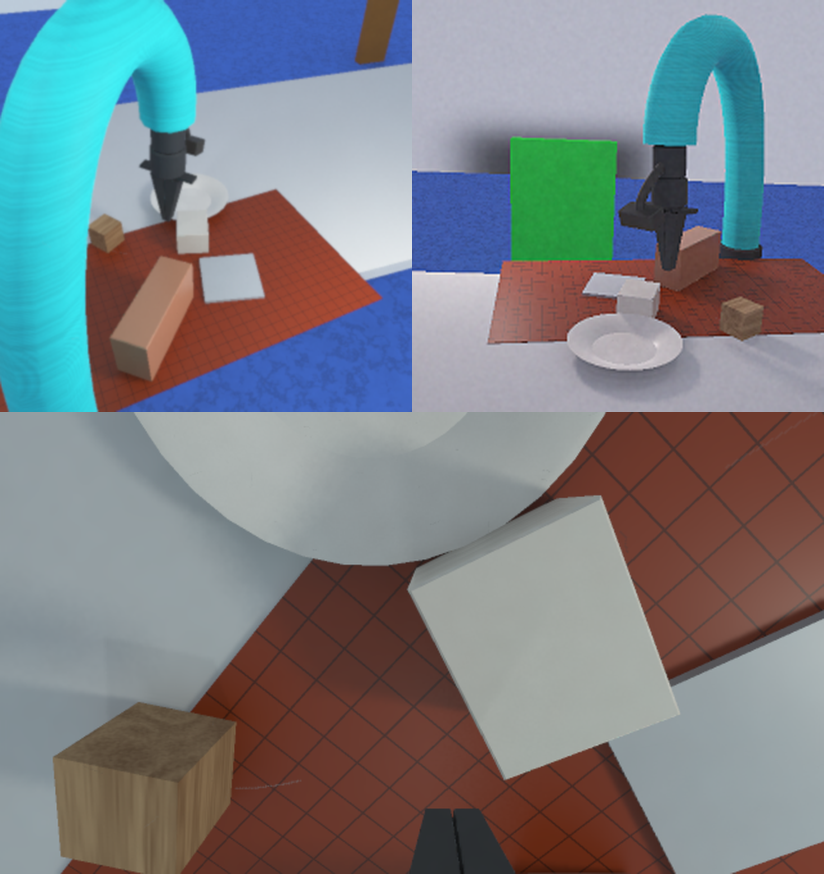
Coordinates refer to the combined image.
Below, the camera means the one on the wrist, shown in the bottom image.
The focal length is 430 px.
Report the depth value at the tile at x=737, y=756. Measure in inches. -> About 6.4 inches.
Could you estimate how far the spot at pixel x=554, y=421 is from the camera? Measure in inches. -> About 4.9 inches.
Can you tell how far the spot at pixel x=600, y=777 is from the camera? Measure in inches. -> About 6.9 inches.
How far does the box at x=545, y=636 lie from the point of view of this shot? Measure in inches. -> About 4.5 inches.
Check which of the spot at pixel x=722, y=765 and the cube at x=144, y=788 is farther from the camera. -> The spot at pixel x=722, y=765.
